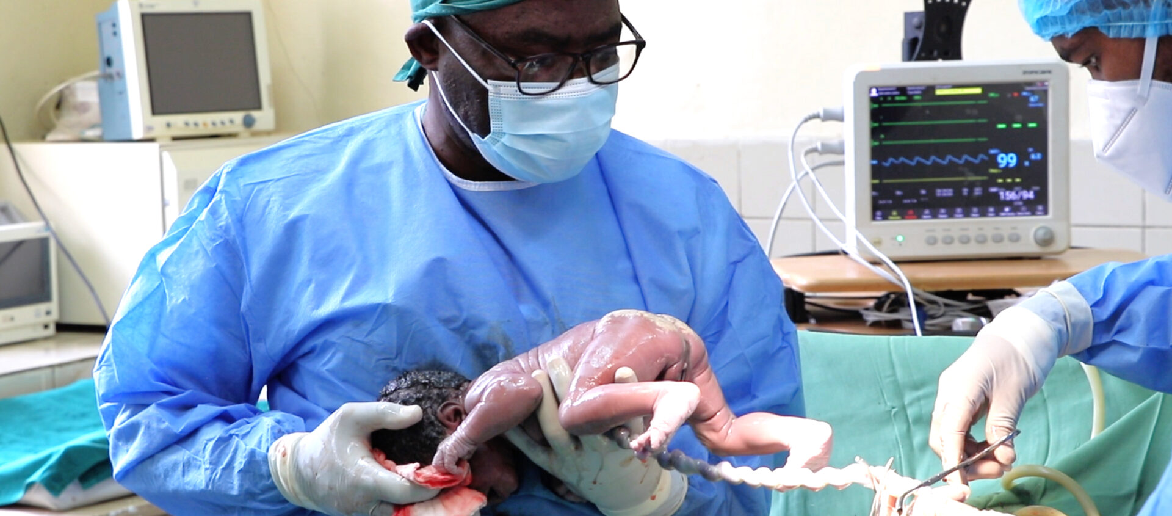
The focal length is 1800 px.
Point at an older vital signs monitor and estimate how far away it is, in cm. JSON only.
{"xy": [958, 160], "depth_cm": 221.9}
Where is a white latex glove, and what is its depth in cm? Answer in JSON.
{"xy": [992, 391], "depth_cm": 164.6}
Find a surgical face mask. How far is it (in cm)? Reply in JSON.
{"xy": [542, 126], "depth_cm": 162.4}
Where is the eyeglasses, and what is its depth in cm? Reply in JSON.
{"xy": [569, 61], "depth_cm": 162.1}
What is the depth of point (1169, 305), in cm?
173.4
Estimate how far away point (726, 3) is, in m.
2.774
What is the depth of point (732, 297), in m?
1.688
